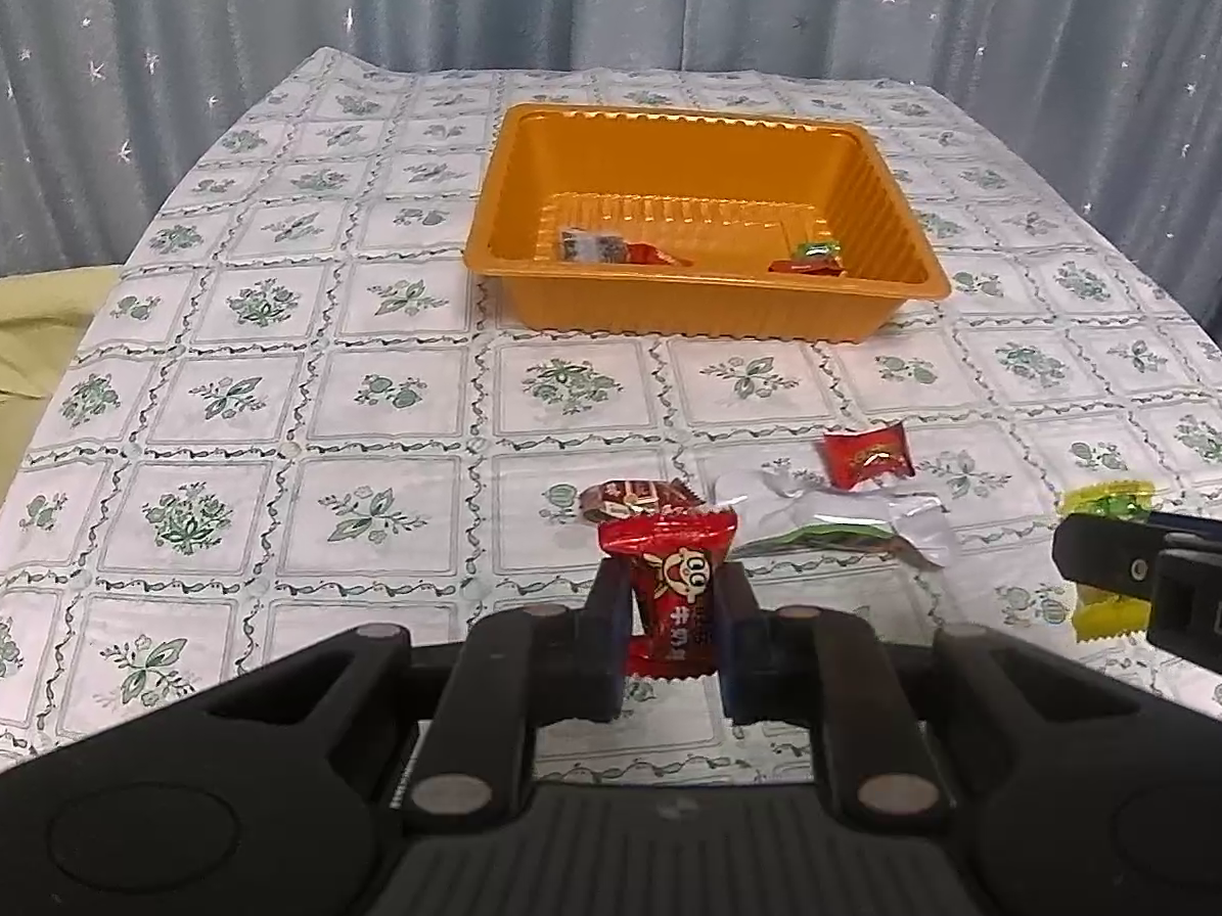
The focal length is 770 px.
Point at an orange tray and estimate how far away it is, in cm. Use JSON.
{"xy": [726, 194], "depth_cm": 57.4}
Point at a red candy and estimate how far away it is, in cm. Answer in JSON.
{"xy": [675, 549], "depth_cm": 15.5}
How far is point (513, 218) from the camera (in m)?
0.463
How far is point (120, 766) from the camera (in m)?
0.053
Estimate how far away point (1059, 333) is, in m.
0.502
